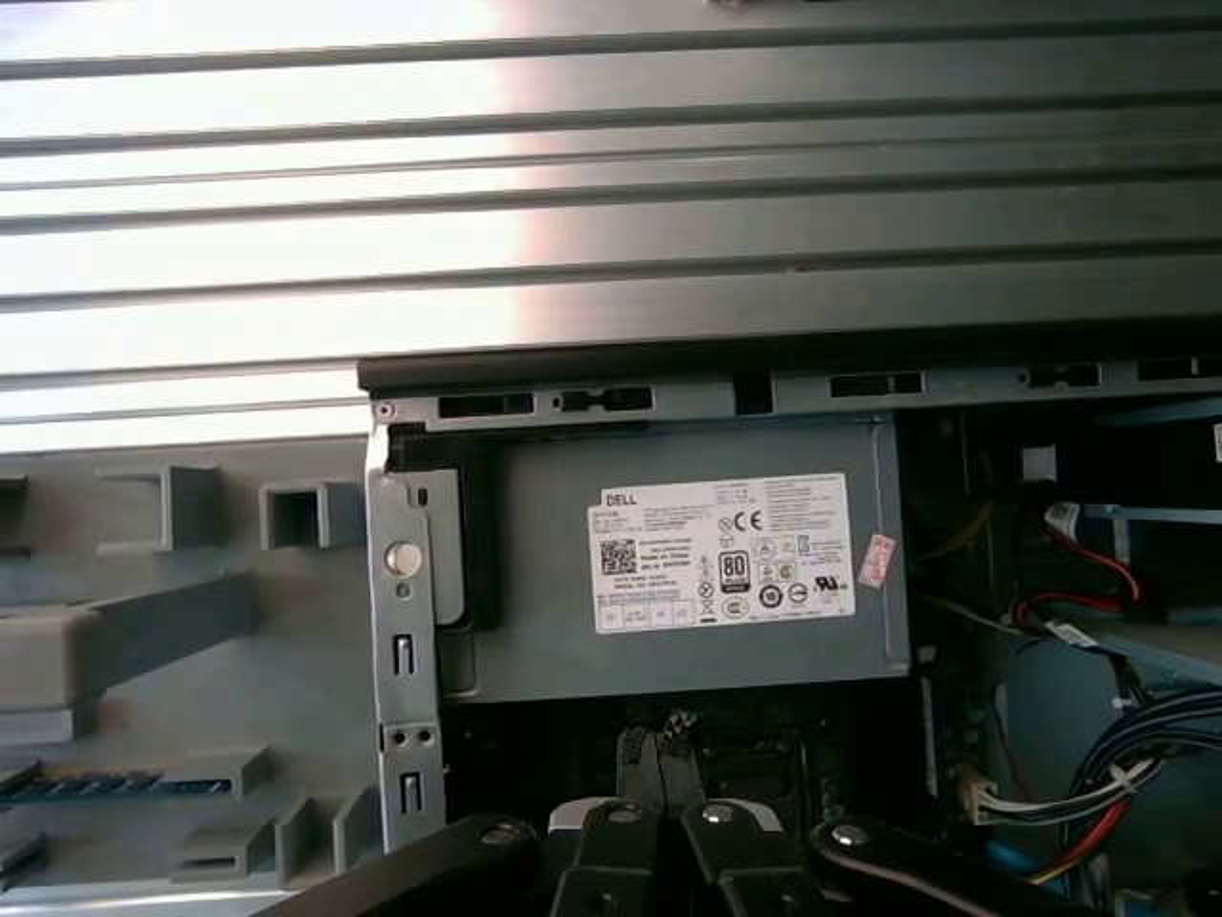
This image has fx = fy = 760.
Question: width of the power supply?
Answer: About 0.082 m.

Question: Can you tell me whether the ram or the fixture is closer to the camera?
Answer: The fixture.

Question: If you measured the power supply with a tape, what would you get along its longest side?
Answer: About 0.153 m.

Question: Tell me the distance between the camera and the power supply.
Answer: About 0.223 m.

